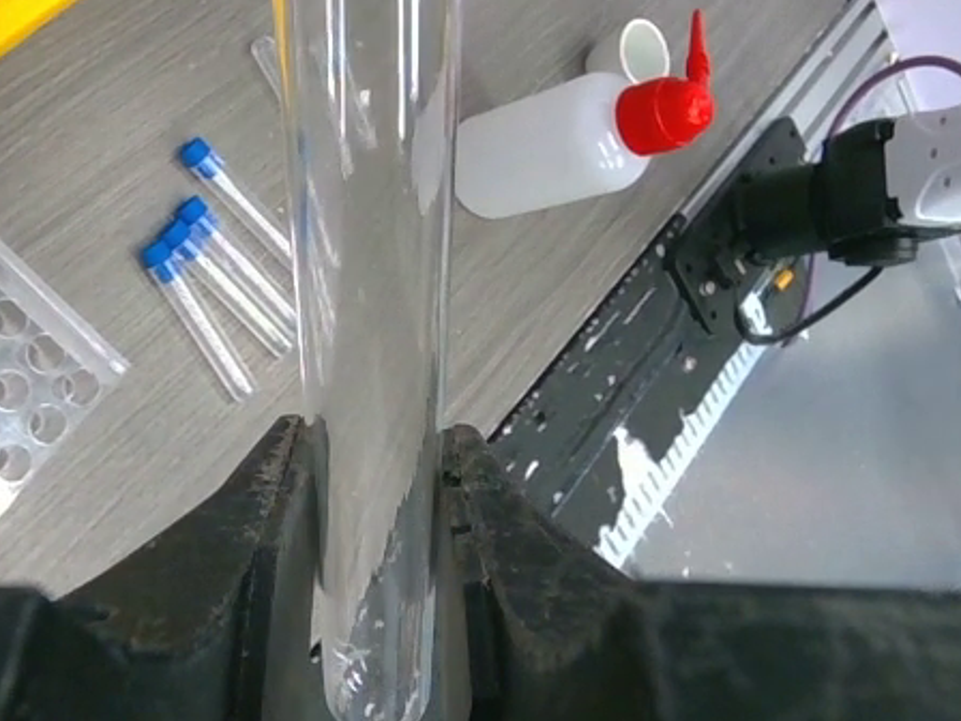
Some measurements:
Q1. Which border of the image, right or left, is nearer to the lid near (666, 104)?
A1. right

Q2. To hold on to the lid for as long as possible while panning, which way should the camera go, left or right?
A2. right

